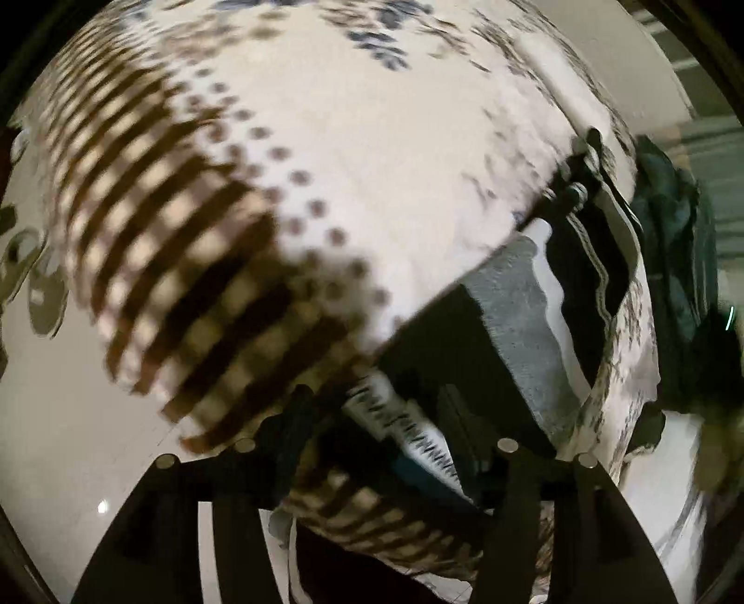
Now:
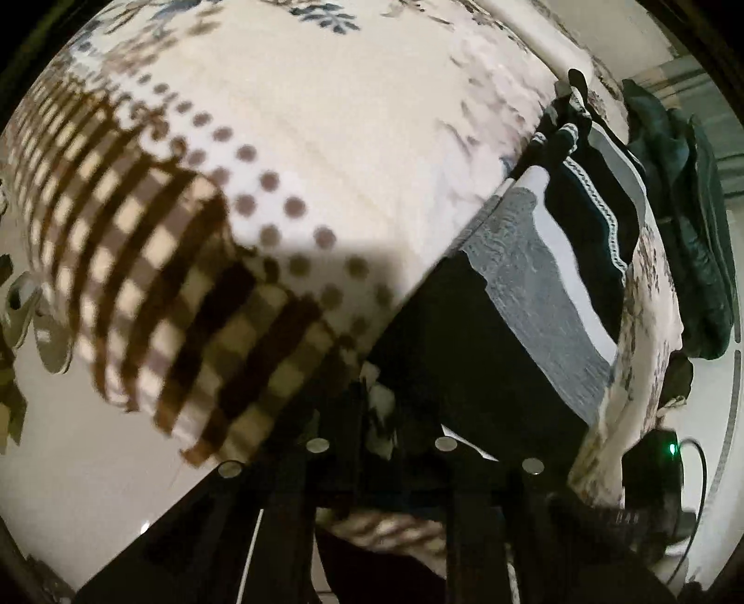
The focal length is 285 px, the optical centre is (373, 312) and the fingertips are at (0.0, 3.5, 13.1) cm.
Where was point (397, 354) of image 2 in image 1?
[403, 364]
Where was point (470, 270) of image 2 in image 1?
[470, 299]
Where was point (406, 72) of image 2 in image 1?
[443, 119]
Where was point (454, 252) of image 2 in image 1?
[457, 284]
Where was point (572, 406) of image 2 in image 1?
[545, 431]
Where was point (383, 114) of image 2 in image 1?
[419, 158]
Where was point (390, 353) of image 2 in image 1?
[397, 362]
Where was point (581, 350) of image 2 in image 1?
[559, 384]
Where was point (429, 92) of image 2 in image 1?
[461, 142]
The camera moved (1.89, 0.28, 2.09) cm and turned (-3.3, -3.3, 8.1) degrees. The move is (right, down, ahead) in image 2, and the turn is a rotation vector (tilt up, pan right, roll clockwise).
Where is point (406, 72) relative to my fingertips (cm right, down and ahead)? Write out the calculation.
In image 1: (443, 119)
Lens distortion: noticeable, but triangulation still works here
Without the rotation = (443, 119) rotated by (3.3, 3.3, -8.1) degrees = (433, 81)
Shift in x = 433 - 406 = 27 px
Pixels from centre = 433 - 373 = 60 px
Depth = (focal length * move right - pixels from centre * move ahead) / shift = (285 * 1.89 - 60 * 2.09) / 27 = (538.65 - 125.4) / 27 = 413.25 / 27 = 15.3 cm
Right of the camera ≈ 2.4 cm
Down from the camera ≈ -17.7 cm
From the fingertips = (right, down, depth) - fingertips = (2.4, -17.7, 15.3) - (0.0, 3.5, 13.1) = (2.4, -21.2, 2.2) cm
Would the fingertips close on that exact spot? no
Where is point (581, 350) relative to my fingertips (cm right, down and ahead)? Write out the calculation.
In image 1: (559, 384)
Lens distortion: too large to triangulate
Depth ≈ 20.9 cm
Right of the camera ≈ 19.1 cm
Down from the camera ≈ 3.5 cm
From the fingertips = (right, down, depth) - fingertips = (19.1, 3.5, 20.9) - (0.0, 3.5, 13.1) = (19.1, 0.0, 7.8) cm
Would the fingertips close on that exact spot? no
